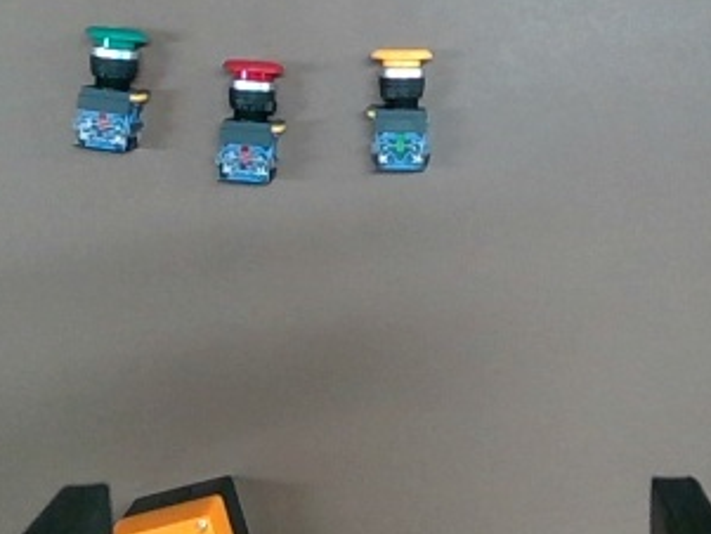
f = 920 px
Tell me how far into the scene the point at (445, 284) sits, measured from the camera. 24 inches
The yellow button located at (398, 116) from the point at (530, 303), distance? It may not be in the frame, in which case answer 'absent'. 6 inches
